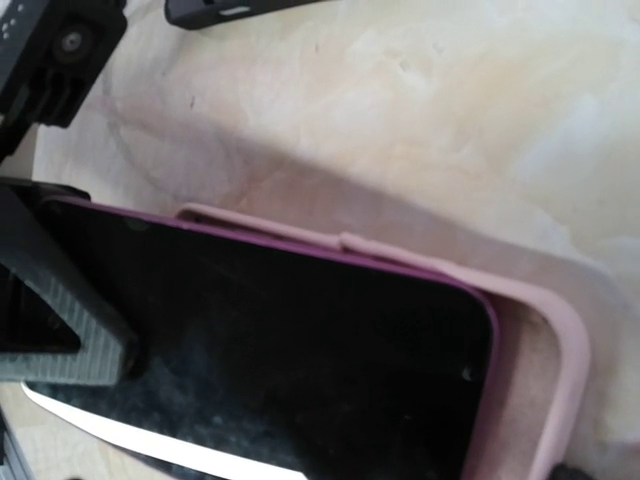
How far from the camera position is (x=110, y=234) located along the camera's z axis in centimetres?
14.0

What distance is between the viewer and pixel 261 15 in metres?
0.177

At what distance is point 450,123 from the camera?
120 mm

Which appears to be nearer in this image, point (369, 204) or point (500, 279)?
point (500, 279)

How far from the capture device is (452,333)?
10.2cm

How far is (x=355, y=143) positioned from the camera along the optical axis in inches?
5.56

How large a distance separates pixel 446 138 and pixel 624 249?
0.049 m

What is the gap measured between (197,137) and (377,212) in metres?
0.100

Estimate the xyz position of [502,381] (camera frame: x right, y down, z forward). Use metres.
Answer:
(0.041, 0.031, 0.105)

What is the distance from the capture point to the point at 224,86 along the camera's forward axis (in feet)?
0.626

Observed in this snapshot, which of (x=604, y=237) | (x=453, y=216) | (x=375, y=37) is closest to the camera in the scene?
(x=604, y=237)

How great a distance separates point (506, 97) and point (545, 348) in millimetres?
56

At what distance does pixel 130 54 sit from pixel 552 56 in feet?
0.758

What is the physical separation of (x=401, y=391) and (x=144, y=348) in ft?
0.235

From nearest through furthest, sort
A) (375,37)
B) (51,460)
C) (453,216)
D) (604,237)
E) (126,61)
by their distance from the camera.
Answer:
1. (604,237)
2. (453,216)
3. (375,37)
4. (126,61)
5. (51,460)

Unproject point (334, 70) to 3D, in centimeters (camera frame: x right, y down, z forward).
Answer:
(0.6, -5.1, 14.9)

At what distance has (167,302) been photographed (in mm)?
131

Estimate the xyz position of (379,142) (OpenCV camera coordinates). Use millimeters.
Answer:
(17, -26, 135)

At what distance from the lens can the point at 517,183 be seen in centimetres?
10.7

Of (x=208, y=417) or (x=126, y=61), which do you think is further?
(x=126, y=61)

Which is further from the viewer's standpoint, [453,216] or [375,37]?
[375,37]

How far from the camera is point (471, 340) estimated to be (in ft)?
0.330

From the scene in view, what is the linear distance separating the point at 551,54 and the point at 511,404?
77 mm
